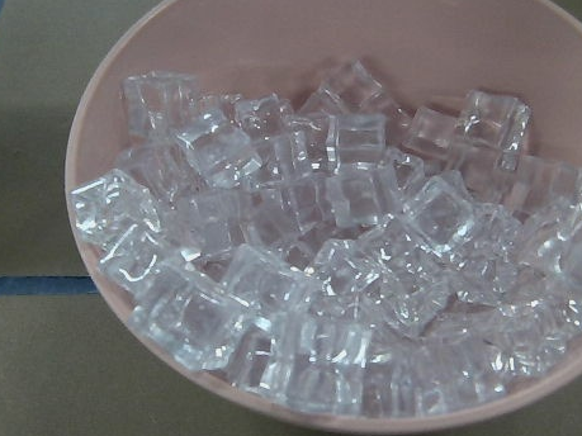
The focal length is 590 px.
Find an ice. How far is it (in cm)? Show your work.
Position in the image: (356, 141)
Edges: (327, 143), (384, 143)
Size in the image = 384 - 327 = 57 px
Actual size ≈ 2.5 cm
Distance = focal length * actual size / size in the image = 590 * 2.5 / 57 = 25.9 cm
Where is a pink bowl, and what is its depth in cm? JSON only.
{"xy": [441, 27], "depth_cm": 26.1}
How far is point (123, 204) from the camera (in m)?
0.192
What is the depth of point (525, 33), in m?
0.241
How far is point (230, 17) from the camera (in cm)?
25.3
